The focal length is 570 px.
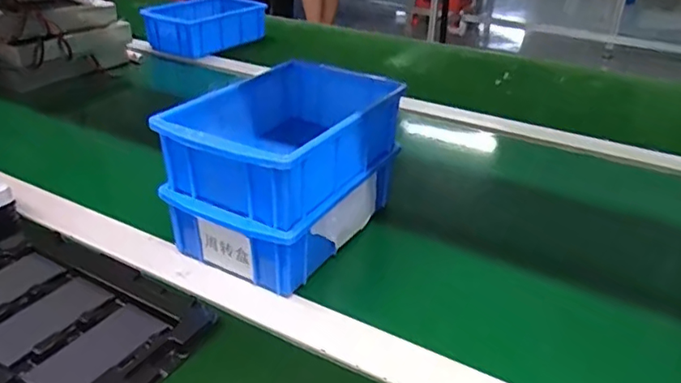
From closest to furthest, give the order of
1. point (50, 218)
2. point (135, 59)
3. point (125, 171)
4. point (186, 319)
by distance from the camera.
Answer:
point (186, 319), point (50, 218), point (135, 59), point (125, 171)

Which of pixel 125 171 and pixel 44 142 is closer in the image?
pixel 44 142

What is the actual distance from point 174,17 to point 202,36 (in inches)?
3.23

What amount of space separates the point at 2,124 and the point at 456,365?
31.10 inches

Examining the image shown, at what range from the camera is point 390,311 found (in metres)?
0.527

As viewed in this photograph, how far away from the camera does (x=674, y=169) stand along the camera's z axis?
0.661 m

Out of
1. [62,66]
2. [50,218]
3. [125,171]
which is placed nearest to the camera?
[50,218]

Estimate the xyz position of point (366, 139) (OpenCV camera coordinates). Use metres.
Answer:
(0.023, -0.046, 0.497)

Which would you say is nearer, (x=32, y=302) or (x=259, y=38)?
(x=32, y=302)

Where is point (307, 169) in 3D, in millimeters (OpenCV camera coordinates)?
(-25, -16, 425)

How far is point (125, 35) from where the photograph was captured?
938mm

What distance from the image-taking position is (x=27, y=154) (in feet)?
3.025

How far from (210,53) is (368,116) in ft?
2.016

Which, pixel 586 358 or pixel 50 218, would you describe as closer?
pixel 586 358

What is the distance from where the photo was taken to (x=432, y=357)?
1.316 ft

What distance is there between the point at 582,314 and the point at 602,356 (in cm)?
4.0

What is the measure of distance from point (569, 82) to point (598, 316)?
53.9 cm

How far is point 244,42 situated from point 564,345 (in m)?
0.806

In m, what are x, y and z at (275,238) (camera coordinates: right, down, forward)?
(-0.049, 0.035, 0.429)

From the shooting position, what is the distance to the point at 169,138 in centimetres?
43.3

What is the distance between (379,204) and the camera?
567 mm

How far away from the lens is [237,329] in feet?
1.397

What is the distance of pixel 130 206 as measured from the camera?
109.2 centimetres
